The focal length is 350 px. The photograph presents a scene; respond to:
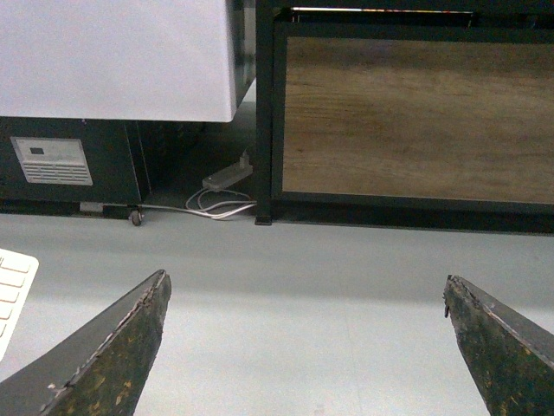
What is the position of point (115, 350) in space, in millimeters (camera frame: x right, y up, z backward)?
(-34, -29, -72)

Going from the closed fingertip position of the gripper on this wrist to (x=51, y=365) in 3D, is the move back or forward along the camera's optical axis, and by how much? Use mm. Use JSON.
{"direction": "back", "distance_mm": 39}

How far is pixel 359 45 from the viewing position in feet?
2.600

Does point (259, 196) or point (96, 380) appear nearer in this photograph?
point (96, 380)

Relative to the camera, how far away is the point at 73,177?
102.4 cm

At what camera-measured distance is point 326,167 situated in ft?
3.078

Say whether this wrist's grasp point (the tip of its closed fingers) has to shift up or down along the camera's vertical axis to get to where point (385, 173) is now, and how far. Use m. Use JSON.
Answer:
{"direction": "up", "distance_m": 0.124}

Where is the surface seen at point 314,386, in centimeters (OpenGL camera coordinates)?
(7.2, -32.8, -64.4)

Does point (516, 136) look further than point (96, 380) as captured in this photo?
Yes

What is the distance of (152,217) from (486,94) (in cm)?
98.2

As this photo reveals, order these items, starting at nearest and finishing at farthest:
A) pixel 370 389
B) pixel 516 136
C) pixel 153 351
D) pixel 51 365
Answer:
pixel 51 365 < pixel 153 351 < pixel 370 389 < pixel 516 136

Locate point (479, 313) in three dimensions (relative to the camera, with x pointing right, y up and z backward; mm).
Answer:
(50, -25, -84)

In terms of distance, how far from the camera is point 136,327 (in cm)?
7.9

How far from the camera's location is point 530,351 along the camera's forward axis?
0.070 m

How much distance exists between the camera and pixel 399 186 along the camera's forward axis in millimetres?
959

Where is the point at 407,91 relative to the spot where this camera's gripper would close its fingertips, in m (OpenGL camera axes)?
(0.307, 0.312, -0.728)

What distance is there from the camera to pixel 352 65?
81.4 cm

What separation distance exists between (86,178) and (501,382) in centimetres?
113.7

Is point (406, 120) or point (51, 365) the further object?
point (406, 120)

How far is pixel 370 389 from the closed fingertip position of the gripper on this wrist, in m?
0.641

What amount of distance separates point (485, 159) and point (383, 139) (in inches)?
11.20

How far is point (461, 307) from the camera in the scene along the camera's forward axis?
0.091 meters

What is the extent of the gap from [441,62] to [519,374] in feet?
2.900

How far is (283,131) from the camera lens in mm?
901

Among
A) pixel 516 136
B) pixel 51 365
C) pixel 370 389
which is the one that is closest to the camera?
pixel 51 365

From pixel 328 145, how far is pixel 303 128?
0.079 metres

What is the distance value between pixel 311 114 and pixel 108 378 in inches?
33.42
